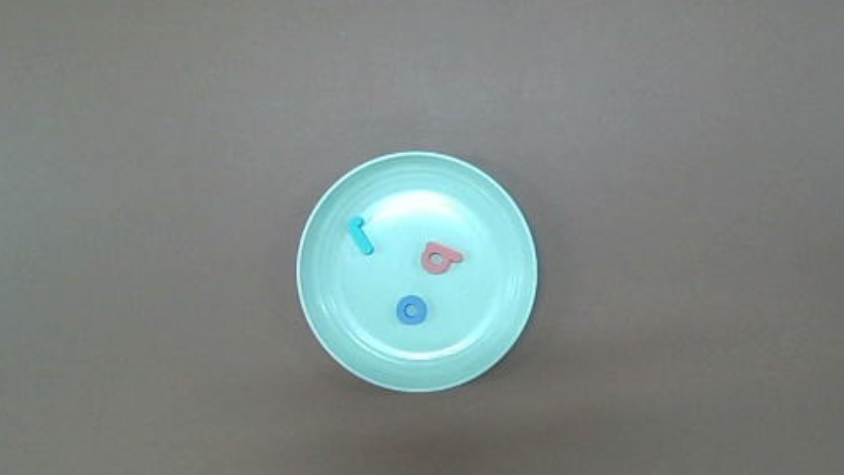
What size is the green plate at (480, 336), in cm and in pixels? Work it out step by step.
True size ≈ 19.6 cm
Edges: (332, 186), (502, 356)
Size in the image = √((502 - 332)² + (356 - 186)²) = 240 px
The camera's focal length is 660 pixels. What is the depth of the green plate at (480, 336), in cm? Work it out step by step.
Distance = focal length × true size / size in the image = 660 × 19.6 / 240 = 53.9 cm
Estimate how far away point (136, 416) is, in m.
0.580
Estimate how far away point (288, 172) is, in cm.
55.8
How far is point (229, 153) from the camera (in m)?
0.558
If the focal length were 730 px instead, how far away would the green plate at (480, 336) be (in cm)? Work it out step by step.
Distance = focal length × true size / size in the image = 730 × 19.6 / 240 = 59.6 cm
